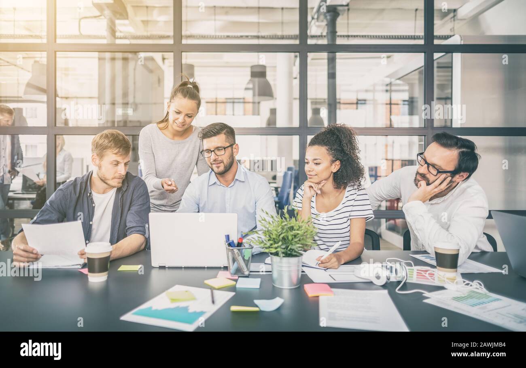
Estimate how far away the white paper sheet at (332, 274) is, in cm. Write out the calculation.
Edge pixels: (302, 267), (370, 280)
Physical size: about 28.9 cm
Size in pixels = sqrt((370 - 302)^2 + (280 - 267)^2) = 69 px
Focal length: about 340 px
Distance from the camera = focal length * physical size / size in pixels = 340 * 28.9 / 69 = 142.4 cm
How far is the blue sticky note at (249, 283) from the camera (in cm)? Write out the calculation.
Edge pixels: (236, 282), (260, 283)
Physical size: about 9.4 cm
Size in pixels = sqrt((260 - 236)^2 + (283 - 282)^2) = 24 px
Distance from the camera = focal length * physical size / size in pixels = 340 * 9.4 / 24 = 133.2 cm
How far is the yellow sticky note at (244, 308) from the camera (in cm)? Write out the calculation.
Edge pixels: (230, 308), (259, 308)
Physical size: about 9.1 cm
Size in pixels = 259 - 230 = 29 px
Distance from the camera = focal length * physical size / size in pixels = 340 * 9.1 / 29 = 106.7 cm
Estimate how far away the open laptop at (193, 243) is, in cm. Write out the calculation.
Edge pixels: (149, 238), (237, 238)
Physical size: about 39.0 cm
Size in pixels = 237 - 149 = 88 px
Distance from the camera = focal length * physical size / size in pixels = 340 * 39.0 / 88 = 150.7 cm
